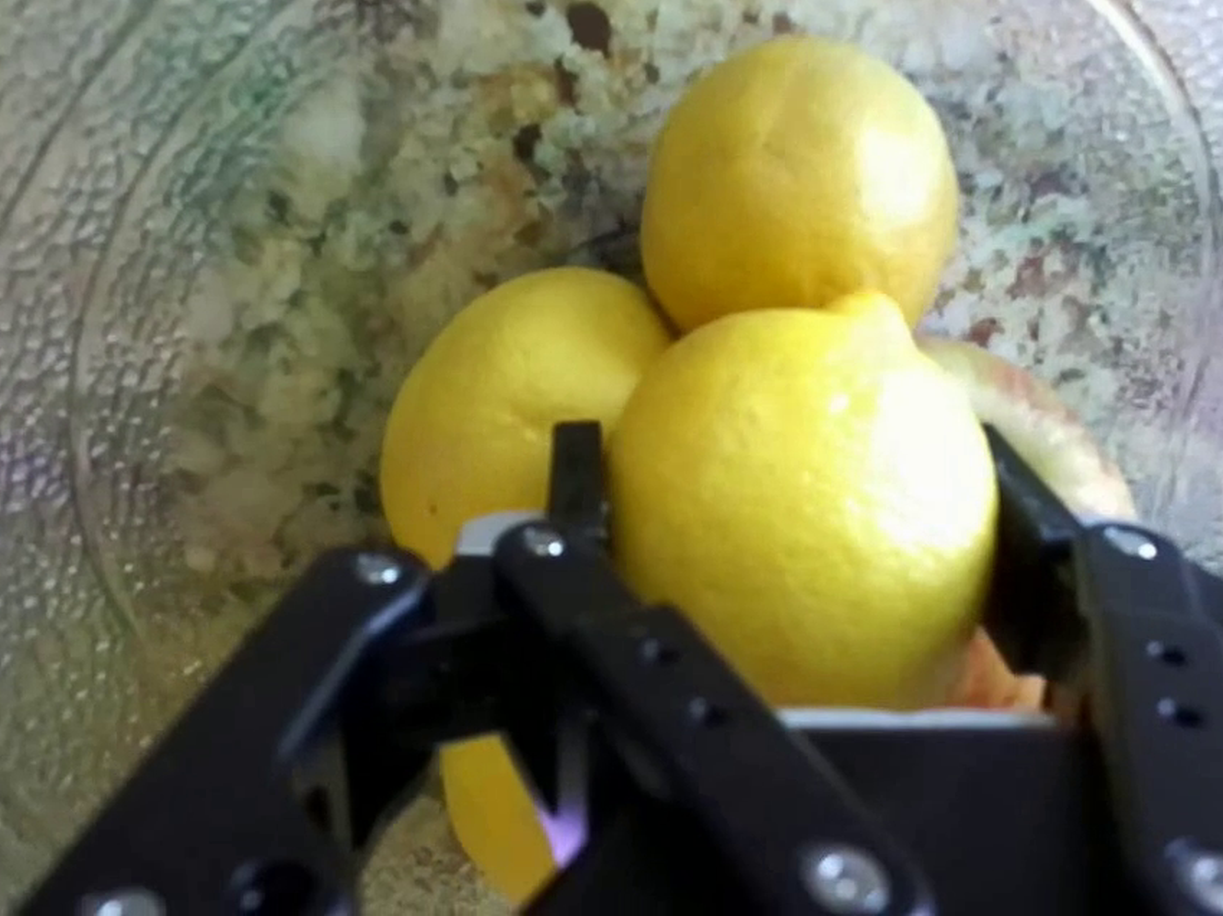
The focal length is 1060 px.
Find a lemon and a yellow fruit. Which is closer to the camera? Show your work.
Lemon: at (800, 190), depth ≈ 16.8 cm
Yellow fruit: at (490, 815), depth ≈ 19.0 cm
Depths: 16.8 < 19.0
Closer: lemon
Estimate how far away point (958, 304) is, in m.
0.257
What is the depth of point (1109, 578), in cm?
11.8
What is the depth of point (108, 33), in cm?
13.8
